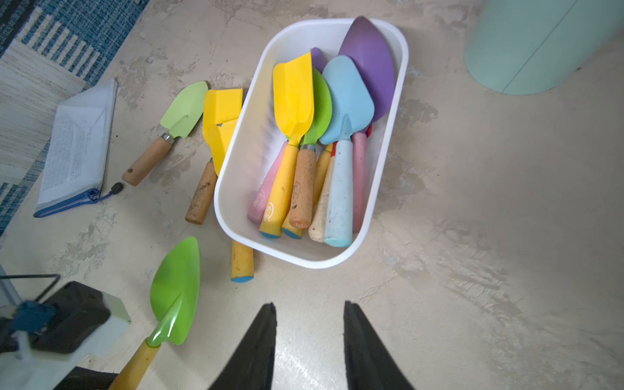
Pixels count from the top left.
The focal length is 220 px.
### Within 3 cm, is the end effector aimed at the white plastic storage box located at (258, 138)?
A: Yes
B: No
B

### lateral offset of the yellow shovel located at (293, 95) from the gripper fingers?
Left 2.0 cm

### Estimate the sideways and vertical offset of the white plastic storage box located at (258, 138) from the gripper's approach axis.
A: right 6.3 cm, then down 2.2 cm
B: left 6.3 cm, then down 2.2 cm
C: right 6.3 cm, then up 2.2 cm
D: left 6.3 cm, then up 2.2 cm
D

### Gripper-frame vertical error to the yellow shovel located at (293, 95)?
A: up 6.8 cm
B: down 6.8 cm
A

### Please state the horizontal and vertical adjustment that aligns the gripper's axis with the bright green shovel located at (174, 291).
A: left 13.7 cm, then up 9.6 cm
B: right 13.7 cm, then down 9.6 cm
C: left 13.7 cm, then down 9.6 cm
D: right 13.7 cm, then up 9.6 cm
C

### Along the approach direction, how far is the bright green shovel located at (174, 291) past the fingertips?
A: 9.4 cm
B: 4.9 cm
A

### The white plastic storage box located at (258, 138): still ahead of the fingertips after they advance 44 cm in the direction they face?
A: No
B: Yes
A

